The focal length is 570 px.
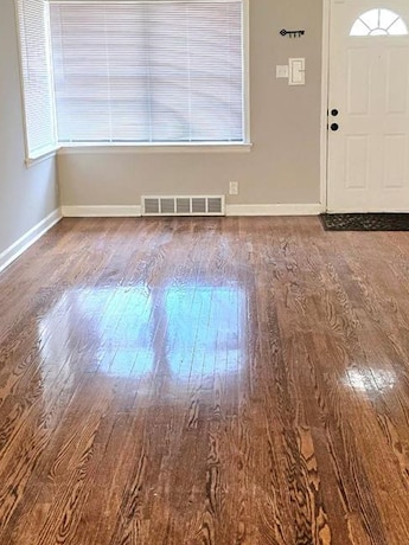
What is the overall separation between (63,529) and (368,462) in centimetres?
113

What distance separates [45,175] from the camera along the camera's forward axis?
5436 mm

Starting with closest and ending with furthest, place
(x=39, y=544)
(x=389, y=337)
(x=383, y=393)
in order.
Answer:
(x=39, y=544), (x=383, y=393), (x=389, y=337)

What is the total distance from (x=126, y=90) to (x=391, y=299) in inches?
130

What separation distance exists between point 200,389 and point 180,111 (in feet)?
11.3

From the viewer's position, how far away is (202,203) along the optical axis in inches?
229

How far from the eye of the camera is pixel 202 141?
562 cm

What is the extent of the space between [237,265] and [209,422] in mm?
1971

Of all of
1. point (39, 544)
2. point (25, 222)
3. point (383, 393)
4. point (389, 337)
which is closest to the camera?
point (39, 544)

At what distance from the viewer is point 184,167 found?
18.7 feet

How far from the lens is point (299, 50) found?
522 centimetres

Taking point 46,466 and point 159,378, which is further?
point 159,378

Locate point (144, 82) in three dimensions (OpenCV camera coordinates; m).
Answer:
(-0.60, -1.87, 5.46)

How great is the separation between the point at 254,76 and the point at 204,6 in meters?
0.82

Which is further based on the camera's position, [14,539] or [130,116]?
[130,116]

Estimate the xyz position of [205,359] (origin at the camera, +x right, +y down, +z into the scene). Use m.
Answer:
(0.01, 0.44, 3.13)

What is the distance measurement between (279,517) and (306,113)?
4161 mm

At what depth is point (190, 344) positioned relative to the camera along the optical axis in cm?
330

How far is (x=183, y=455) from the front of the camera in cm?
242

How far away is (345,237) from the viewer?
501 cm

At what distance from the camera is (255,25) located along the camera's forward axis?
16.9 feet

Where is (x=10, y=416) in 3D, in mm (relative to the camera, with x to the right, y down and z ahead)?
(-858, 621, 2723)

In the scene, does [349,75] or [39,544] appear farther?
[349,75]
